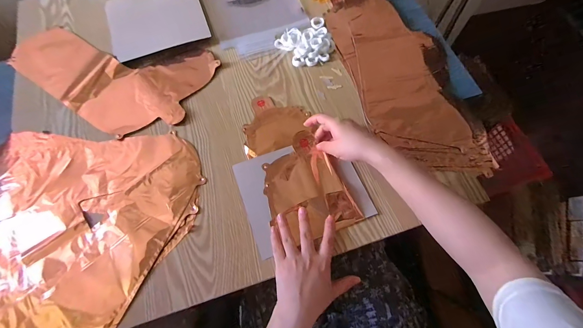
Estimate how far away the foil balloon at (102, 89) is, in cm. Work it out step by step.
Edges: (13, 51), (208, 83)
Actual size ≈ 39.7 cm
Size in pixels = sqrt((208 - 13)^2 + (83 - 51)^2) = 198 px
Focal length ≈ 270 px
Depth = focal length * actual size / size in pixels = 270 * 39.7 / 198 = 54.1 cm
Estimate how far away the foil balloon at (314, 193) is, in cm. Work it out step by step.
Edges: (295, 134), (350, 225)
Actual size ≈ 17.4 cm
Size in pixels = sqrt((350 - 295)^2 + (225 - 134)^2) = 106 px
Depth = focal length * actual size / size in pixels = 270 * 17.4 / 106 = 44.3 cm
